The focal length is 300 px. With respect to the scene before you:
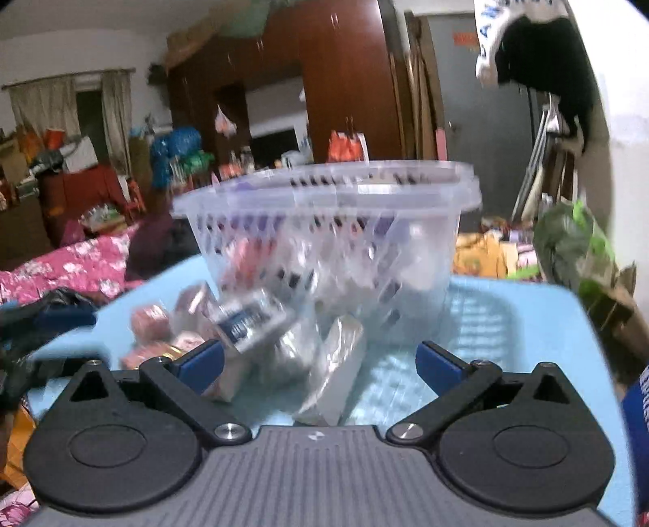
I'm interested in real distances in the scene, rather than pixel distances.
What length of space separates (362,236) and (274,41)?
288.7cm

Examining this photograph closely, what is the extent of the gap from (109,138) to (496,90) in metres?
4.087

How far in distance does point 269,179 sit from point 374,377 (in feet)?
1.027

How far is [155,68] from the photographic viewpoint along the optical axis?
2935 millimetres

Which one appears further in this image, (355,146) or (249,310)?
(355,146)

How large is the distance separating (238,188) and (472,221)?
8.059 ft

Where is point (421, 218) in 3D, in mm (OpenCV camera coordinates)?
(63, -33, 184)

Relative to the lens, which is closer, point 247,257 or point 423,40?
point 247,257

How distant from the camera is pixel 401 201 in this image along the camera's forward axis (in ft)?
0.553

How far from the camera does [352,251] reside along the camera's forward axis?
0.707 ft

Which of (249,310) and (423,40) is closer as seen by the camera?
(249,310)

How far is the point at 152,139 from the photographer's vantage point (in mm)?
2916

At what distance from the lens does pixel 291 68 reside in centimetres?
236.4

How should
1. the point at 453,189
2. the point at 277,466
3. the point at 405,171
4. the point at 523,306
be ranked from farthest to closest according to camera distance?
the point at 405,171 > the point at 523,306 > the point at 453,189 > the point at 277,466

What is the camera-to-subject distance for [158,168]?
2.899 m

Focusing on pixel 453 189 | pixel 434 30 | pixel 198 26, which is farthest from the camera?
pixel 198 26

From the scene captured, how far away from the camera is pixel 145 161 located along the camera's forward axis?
2973 mm

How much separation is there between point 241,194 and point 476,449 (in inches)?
8.91

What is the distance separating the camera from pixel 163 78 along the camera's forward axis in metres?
3.058

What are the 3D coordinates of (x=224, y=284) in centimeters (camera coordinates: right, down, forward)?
(-10.5, 1.4, 31.1)

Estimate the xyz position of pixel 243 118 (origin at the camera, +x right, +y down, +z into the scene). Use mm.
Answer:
(-921, -1771, 3119)

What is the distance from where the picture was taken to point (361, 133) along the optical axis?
222.6cm

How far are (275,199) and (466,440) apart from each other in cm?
19.3
